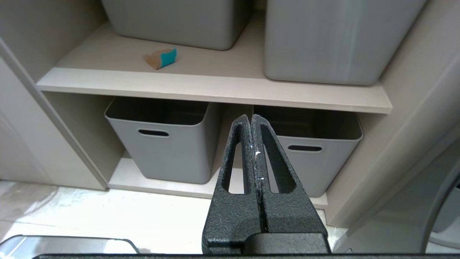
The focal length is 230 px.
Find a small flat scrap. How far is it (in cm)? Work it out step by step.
Pixel: (161, 58)
Edge pixels: (147, 63), (177, 53)
Apparent span = √((177 − 147)² + (63 − 53)²) = 32 px
Actual span ≈ 7.5 cm
Depth = focal length × actual span ÷ apparent span = 230 × 7.5 ÷ 32 = 53.9 cm
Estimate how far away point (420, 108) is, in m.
0.38
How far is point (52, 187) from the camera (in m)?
0.79
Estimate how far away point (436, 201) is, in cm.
32.8
